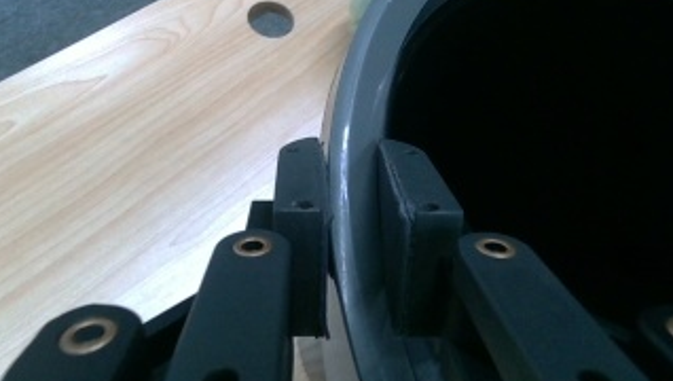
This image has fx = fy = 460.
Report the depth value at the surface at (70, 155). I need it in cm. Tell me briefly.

The depth of the surface at (70, 155) is 37.7cm.

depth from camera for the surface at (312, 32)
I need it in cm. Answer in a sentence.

The z-distance from the camera to the surface at (312, 32) is 48.7cm.

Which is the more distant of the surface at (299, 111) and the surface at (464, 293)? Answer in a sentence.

Of the surface at (299, 111) and the surface at (464, 293), the more distant from the viewpoint is the surface at (299, 111).

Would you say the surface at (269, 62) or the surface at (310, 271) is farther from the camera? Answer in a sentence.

Between the surface at (310, 271) and the surface at (269, 62), the one that lies farther from the camera is the surface at (269, 62).

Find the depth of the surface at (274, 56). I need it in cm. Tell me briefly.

The camera is separated from the surface at (274, 56) by 46.4cm.

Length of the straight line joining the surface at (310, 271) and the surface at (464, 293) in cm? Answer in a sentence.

The surface at (310, 271) and the surface at (464, 293) sit about 2.7cm from each other.

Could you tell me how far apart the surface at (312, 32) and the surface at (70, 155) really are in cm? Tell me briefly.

The surface at (312, 32) and the surface at (70, 155) are 26.5cm apart.

